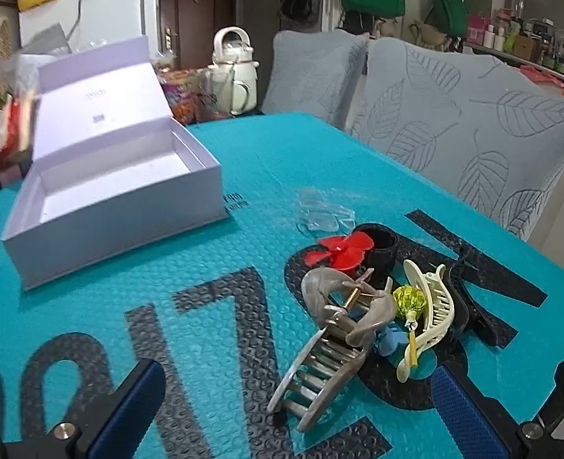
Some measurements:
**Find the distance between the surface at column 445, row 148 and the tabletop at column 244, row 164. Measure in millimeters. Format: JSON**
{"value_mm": 330}

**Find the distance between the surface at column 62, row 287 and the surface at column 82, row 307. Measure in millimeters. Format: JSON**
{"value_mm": 42}

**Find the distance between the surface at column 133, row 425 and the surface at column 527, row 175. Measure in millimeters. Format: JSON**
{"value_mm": 517}

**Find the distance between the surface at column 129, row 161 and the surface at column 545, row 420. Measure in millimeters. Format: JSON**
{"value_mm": 566}

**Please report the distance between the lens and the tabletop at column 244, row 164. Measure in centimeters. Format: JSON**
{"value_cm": 43.7}

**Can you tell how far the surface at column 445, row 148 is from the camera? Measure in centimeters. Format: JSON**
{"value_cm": 48.4}

